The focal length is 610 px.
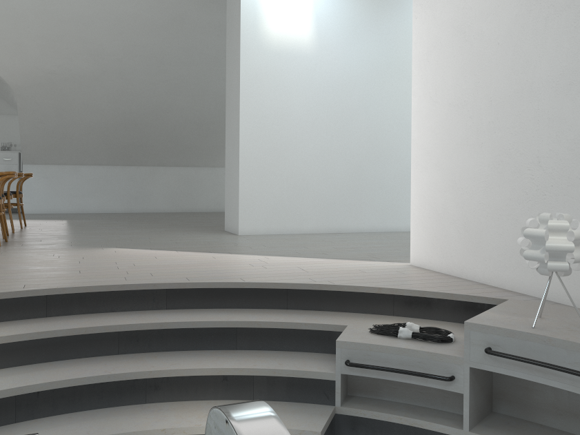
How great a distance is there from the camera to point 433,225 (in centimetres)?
460

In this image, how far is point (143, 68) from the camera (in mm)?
9737

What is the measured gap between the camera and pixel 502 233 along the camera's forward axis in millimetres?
3869

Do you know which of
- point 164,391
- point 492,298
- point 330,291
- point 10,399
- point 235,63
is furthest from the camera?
point 235,63

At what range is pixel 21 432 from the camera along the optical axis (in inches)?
114

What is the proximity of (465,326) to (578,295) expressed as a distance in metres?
0.79

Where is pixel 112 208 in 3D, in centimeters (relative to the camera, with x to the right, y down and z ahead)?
(-342, -17, 1173)

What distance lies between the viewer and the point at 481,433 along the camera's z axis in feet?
9.70

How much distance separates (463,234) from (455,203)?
0.23 m

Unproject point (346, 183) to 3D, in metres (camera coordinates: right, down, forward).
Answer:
(0.72, -0.44, 7.77)

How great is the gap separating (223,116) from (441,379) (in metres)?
8.73

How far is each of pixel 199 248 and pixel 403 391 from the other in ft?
9.92

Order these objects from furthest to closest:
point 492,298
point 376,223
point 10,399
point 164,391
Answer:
point 376,223 > point 492,298 > point 164,391 > point 10,399

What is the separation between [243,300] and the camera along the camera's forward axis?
4018 mm

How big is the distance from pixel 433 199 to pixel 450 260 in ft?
1.58

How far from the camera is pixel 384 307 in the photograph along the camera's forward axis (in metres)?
3.87

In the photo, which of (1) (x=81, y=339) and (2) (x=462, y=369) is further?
(1) (x=81, y=339)

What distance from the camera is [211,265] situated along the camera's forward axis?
4.78 metres

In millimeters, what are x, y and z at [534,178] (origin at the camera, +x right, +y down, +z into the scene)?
(1429, -227, 3590)

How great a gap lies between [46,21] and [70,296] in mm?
6260

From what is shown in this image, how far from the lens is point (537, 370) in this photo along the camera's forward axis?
2.74 meters

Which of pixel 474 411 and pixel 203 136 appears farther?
pixel 203 136

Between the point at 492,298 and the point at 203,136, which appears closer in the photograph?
the point at 492,298
